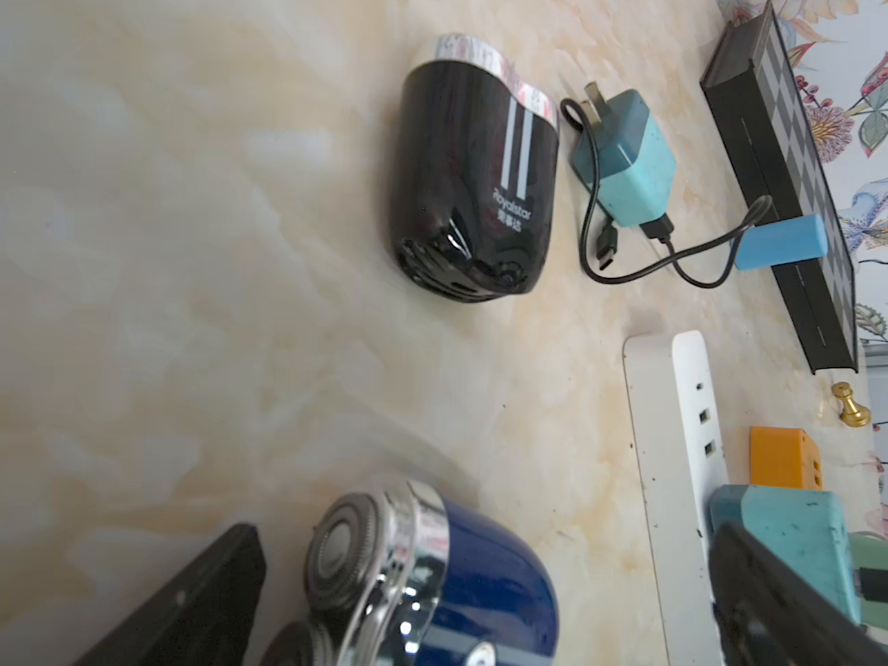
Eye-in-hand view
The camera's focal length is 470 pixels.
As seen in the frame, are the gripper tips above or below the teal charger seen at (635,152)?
below
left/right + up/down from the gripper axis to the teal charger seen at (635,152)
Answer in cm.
6.3 centimeters to the right, 4.6 centimeters up
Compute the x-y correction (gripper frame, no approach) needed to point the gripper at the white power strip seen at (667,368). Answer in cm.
8.0 centimeters to the right, 3.6 centimeters down
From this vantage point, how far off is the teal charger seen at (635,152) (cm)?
20.1 centimeters
